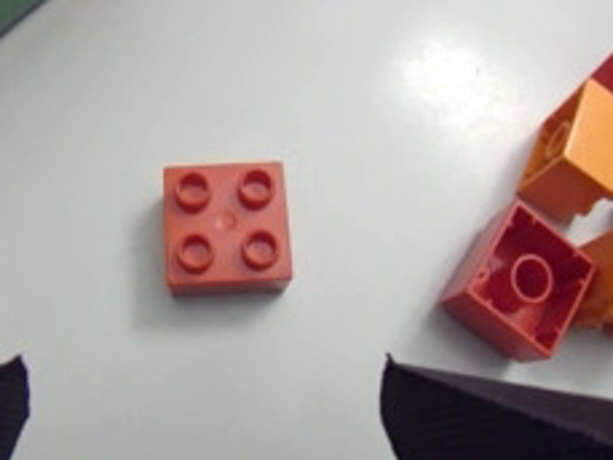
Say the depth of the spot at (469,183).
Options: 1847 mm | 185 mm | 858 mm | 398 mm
185 mm

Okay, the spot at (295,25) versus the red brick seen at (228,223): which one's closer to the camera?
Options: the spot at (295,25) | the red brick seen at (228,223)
the red brick seen at (228,223)

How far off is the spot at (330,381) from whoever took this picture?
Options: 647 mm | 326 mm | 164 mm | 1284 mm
164 mm

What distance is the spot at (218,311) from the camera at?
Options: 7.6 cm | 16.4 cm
16.4 cm

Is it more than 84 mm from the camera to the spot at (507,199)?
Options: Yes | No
Yes

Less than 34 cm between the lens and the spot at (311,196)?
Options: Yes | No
Yes

